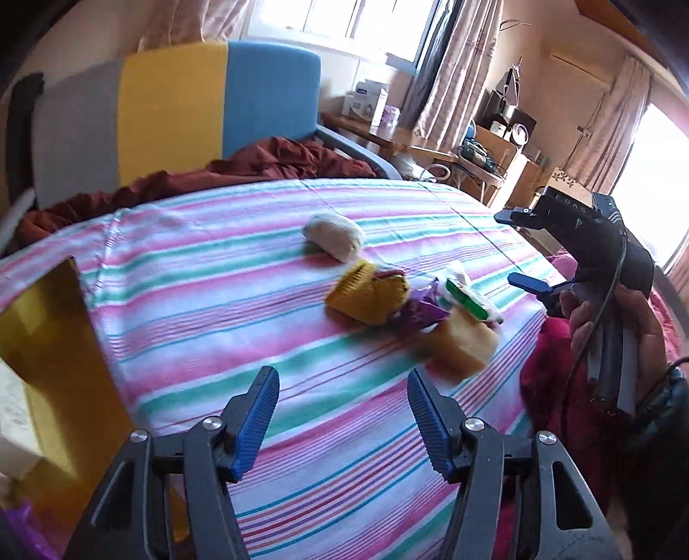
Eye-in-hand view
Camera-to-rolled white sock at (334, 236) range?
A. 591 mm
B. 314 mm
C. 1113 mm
B
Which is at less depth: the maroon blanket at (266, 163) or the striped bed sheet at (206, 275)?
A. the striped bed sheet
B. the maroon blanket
A
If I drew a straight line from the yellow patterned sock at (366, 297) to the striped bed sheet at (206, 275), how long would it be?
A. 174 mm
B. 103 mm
A
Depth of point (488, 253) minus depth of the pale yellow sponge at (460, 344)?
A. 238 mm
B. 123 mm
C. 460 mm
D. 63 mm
A
